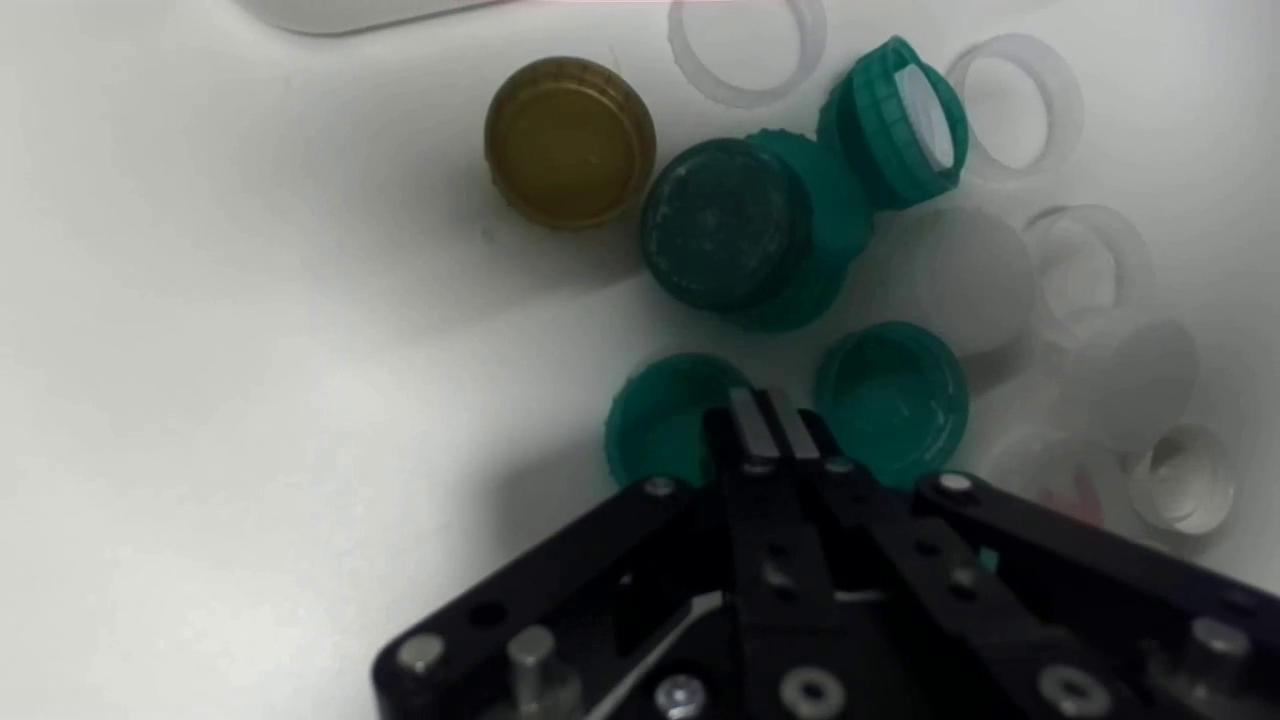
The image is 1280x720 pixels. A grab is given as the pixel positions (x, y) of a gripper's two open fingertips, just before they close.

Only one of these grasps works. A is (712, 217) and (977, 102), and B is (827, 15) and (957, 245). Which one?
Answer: B

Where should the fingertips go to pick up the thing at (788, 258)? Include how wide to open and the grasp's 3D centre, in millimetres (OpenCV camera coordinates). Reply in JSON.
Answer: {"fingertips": [[679, 89], [844, 376]], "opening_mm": 83, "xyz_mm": [34, -31, 173]}

